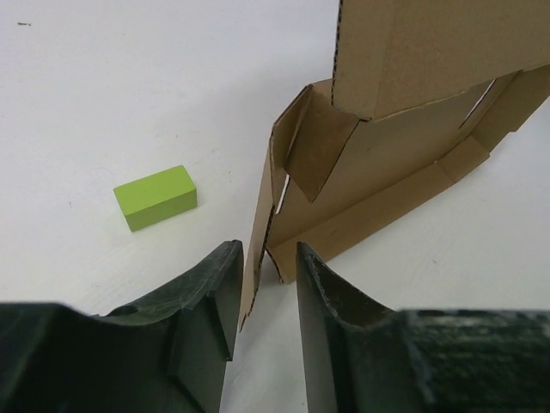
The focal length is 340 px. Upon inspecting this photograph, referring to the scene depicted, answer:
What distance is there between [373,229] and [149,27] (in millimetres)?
322

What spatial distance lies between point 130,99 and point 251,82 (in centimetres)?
11.9

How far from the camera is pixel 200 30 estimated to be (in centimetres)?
37.8

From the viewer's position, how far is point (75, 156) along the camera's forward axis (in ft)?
0.865

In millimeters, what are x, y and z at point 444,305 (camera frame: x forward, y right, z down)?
(247, 123, 70)

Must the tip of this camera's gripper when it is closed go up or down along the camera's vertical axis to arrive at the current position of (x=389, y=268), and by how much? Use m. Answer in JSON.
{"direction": "down", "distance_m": 0.029}

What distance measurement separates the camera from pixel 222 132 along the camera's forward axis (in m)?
0.301

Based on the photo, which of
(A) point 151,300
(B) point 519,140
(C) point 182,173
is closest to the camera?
(A) point 151,300

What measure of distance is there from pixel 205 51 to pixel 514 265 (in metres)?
0.359

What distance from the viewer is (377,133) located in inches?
7.71

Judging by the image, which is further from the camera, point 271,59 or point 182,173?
point 271,59

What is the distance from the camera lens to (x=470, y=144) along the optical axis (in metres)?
0.317

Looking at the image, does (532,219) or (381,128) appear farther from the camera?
(532,219)

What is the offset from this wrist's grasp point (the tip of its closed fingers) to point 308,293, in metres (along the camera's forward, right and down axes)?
(-0.053, 0.013, 0.008)

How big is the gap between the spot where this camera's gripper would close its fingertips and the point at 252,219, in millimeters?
111

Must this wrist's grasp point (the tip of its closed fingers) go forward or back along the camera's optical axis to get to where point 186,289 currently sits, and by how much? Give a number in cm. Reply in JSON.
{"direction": "back", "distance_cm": 6.1}

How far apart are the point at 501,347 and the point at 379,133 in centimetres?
17.9

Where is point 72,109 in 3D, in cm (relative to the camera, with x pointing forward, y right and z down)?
(28.8, -17.8, -8.6)

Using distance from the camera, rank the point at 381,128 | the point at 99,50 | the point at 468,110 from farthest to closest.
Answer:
1. the point at 99,50
2. the point at 468,110
3. the point at 381,128

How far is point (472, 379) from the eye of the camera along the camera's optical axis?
3.0 cm

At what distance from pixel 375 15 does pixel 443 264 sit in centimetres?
22.9

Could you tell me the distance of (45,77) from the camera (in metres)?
0.302

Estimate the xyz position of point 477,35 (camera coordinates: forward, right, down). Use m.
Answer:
(0.116, 0.069, -0.061)

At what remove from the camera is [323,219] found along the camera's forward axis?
255mm

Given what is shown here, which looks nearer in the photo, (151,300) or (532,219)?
(151,300)

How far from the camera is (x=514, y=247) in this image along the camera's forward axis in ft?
0.940

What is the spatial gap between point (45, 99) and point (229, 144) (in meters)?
0.165
